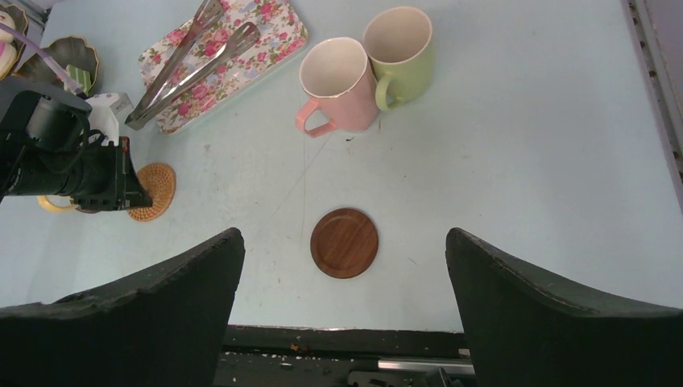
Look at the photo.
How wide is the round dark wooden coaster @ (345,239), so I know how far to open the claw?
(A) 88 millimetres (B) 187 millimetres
A
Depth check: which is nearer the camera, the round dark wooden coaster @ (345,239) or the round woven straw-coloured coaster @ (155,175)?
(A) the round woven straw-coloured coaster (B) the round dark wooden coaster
B
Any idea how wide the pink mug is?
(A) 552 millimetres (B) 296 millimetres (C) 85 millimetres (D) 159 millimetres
C
